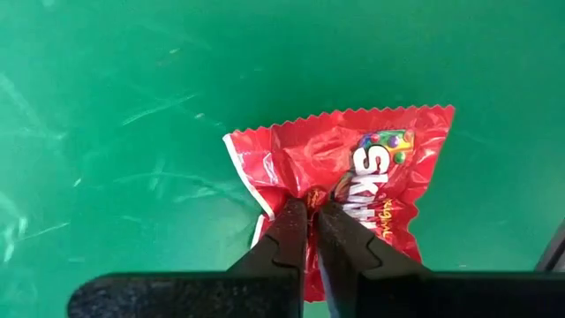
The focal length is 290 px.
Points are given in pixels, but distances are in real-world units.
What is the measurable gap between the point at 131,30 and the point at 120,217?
61 mm

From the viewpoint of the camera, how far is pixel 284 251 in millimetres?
66

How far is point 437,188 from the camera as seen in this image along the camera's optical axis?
4.49 inches

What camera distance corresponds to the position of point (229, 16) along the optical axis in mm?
77

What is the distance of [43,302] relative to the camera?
108 mm

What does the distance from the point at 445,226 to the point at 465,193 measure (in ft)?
0.06

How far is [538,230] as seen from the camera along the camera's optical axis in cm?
13.5

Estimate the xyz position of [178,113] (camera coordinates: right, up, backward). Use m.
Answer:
(-0.032, 0.014, -0.086)

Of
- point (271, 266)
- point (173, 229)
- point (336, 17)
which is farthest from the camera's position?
point (173, 229)

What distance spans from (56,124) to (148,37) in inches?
1.47

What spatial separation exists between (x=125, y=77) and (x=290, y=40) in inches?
1.86

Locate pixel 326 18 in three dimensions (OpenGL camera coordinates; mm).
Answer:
(12, 41, -81)

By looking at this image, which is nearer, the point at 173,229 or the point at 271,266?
the point at 271,266

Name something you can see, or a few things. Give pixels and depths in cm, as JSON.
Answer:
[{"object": "red candy packet", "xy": [340, 172], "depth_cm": 9.1}]

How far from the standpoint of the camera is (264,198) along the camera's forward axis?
0.307 feet

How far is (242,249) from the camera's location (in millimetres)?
112

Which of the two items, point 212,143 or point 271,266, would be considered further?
point 212,143

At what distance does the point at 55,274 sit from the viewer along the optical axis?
0.10 m
